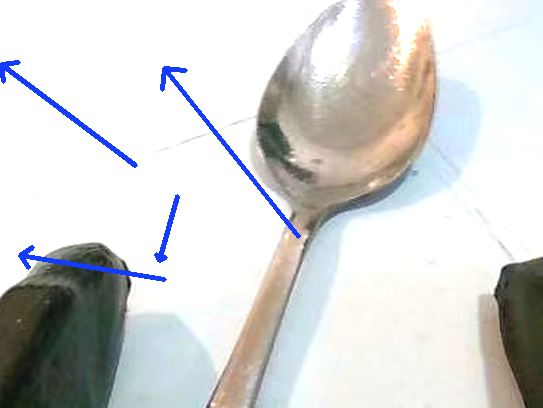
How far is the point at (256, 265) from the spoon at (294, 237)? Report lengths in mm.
10 mm.
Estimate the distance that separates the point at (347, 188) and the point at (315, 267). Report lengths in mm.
20 mm.
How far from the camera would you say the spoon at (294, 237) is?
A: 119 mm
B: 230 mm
A
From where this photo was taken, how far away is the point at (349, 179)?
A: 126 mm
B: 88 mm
A
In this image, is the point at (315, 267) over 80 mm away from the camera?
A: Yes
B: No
A
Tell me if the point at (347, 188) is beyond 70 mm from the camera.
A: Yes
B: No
A
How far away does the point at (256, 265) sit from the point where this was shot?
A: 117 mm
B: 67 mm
A
